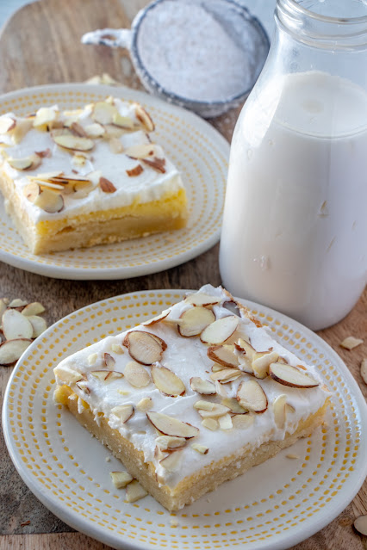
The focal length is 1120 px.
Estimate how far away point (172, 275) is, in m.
0.53
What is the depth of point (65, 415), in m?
0.45
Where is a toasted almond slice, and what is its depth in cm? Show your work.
Pixel: (171, 425)
Edges: (146, 416), (196, 435)
Size in the image = sqrt((196 - 146)^2 + (435 - 416)^2) = 53 px
Actual size: about 1.9 cm
Depth = focal length * actual size / size in the image = 1120 * 1.9 / 53 = 40.2 cm
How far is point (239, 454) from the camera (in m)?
0.42
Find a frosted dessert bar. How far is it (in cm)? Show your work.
Pixel: (191, 396)
Edges: (57, 398), (328, 393)
Size in the image = sqrt((328 - 57)^2 + (398 - 393)^2) = 271 px
Actual size: about 10.3 cm
Depth = focal length * actual size / size in the image = 1120 * 10.3 / 271 = 42.6 cm
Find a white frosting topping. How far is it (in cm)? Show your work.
Pixel: (183, 406)
Edges: (56, 378), (322, 404)
Size in the image = sqrt((322 - 56)^2 + (404 - 378)^2) = 267 px
Actual size: about 10.1 cm
Depth = focal length * actual size / size in the image = 1120 * 10.1 / 267 = 42.4 cm
